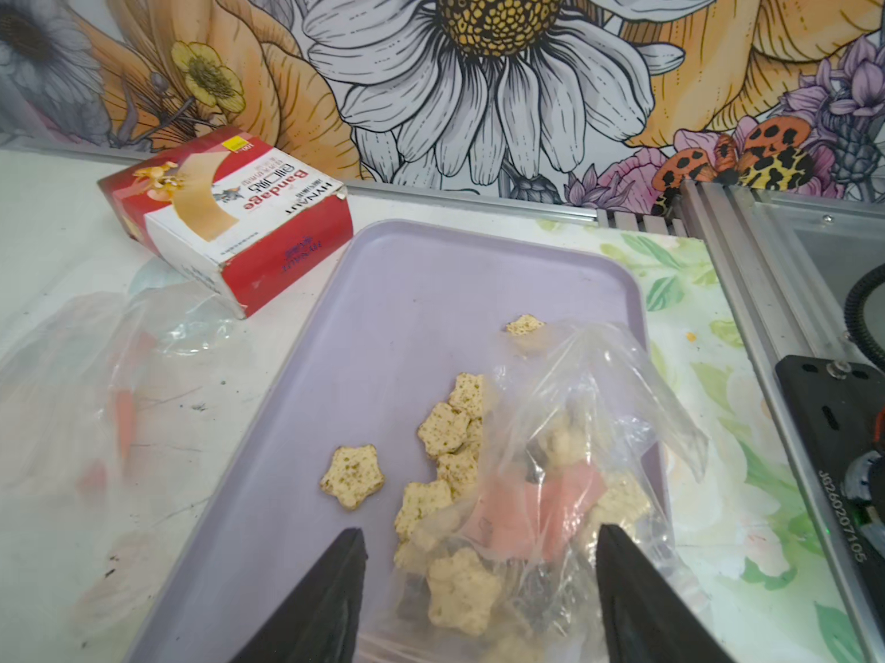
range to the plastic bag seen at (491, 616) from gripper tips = 89 millimetres
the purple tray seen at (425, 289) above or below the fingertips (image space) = above
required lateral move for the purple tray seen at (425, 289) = left
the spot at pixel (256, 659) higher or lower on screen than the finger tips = lower
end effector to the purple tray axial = 207 millimetres
